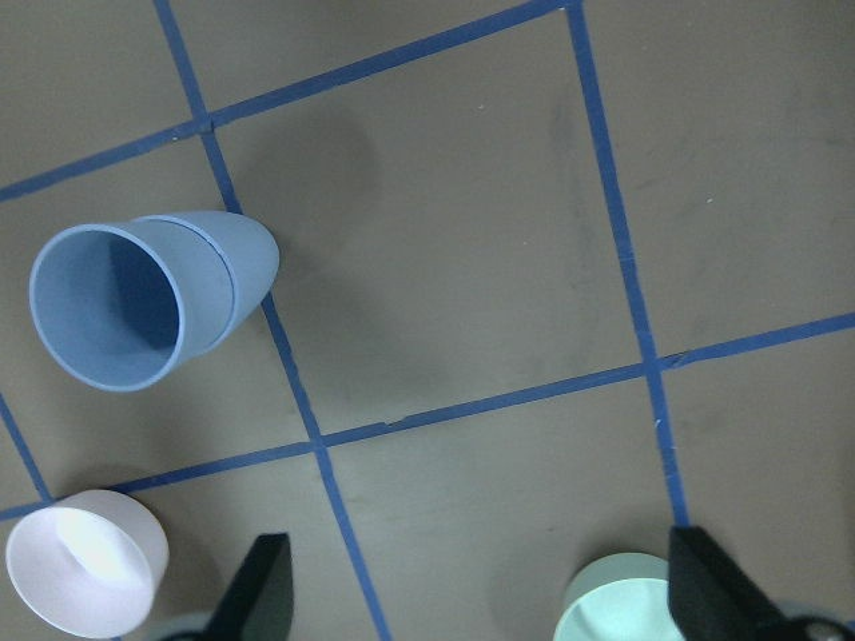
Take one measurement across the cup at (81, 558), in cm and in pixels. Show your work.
Physical span ≈ 12.1 cm
Edges: (11, 533), (157, 586)
Span in the image = √((157 - 11)² + (586 - 533)²) = 155 px
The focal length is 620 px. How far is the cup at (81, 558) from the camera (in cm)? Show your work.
Distance = focal length × physical span / span in the image = 620 × 12.1 / 155 = 48.4 cm
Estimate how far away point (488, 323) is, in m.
0.42
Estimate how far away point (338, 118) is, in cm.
39.8
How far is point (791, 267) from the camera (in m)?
0.39
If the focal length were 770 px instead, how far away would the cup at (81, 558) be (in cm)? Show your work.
Distance = focal length × physical span / span in the image = 770 × 12.1 / 155 = 60.1 cm
